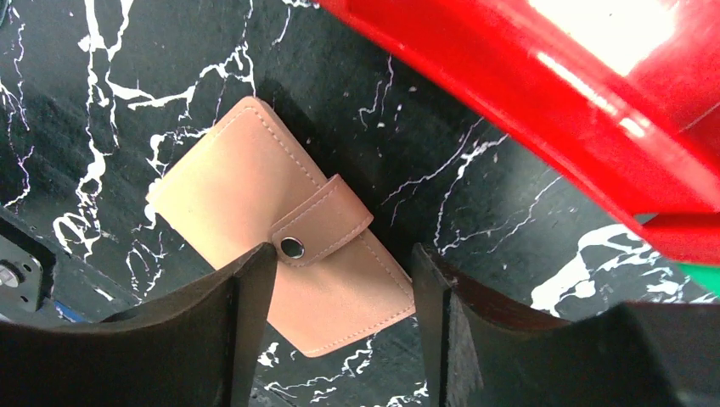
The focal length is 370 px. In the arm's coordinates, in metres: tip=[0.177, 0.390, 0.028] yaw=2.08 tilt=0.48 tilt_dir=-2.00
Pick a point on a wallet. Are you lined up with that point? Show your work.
Wallet: pixel (246, 194)
Where the gripper would land: (341, 250)
Offset right in the picture ≈ -0.034 m
Offset up in the picture ≈ 0.025 m
Picture right, in the arm's axes = (cos(yaw), sin(yaw)) = (cos(2.08), sin(2.08)) = (-0.487, 0.873)
Picture up, in the arm's axes = (-sin(yaw), cos(yaw)) = (-0.873, -0.487)
Move = offset right · picture right + offset up · picture up = -0.034 · (-0.487, 0.873) + 0.025 · (-0.873, -0.487) = (-0.005, -0.042) m
Goal = tip + move = (0.177, 0.390) + (-0.005, -0.042) = (0.172, 0.348) m
Distance to move = √((-0.005)² + (-0.042)²) = 0.042 m
Lined up (within 0.02 m)? 0.042 ≥ 0.02, so no
